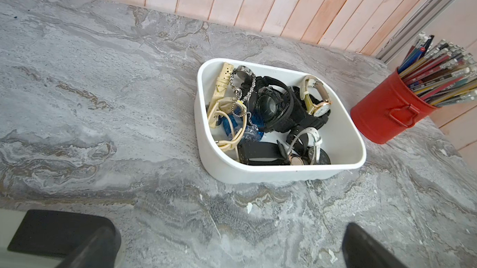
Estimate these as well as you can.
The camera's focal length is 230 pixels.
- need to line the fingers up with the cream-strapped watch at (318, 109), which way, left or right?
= right
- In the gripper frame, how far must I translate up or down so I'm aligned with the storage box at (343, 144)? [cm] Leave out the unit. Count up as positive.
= -12.3
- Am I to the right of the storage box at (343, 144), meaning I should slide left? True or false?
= false
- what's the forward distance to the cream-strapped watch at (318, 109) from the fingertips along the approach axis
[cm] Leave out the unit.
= 24.0
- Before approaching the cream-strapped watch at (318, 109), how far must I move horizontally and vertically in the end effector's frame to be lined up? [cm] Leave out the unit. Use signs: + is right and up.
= 13.2, -7.3
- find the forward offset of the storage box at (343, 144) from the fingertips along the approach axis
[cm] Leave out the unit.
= 22.6
